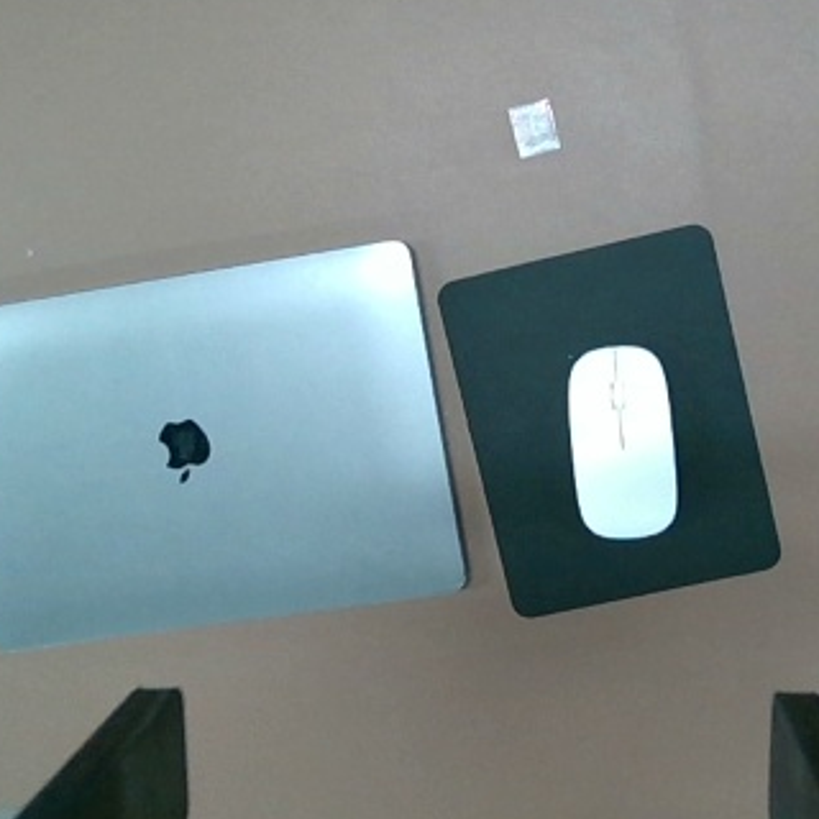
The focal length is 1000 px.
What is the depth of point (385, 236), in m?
0.582
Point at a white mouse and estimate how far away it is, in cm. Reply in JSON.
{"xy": [623, 446], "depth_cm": 56.9}
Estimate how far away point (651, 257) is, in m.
0.572
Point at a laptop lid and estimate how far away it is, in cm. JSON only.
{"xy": [208, 446], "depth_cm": 59.1}
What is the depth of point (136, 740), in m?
0.134
